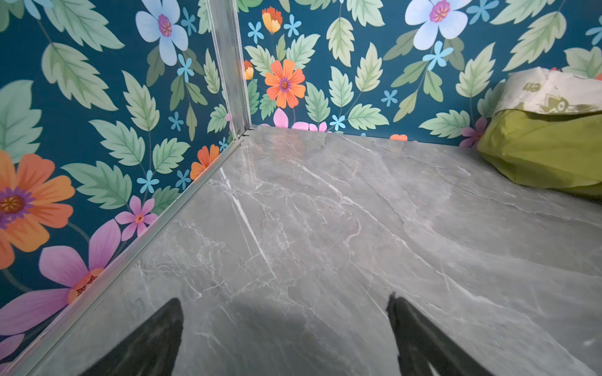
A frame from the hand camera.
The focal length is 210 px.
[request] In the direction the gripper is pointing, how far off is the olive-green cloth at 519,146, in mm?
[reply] Approx. 196 mm.
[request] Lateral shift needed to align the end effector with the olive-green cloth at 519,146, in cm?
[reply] 29 cm to the right to line up with the olive-green cloth at 519,146.
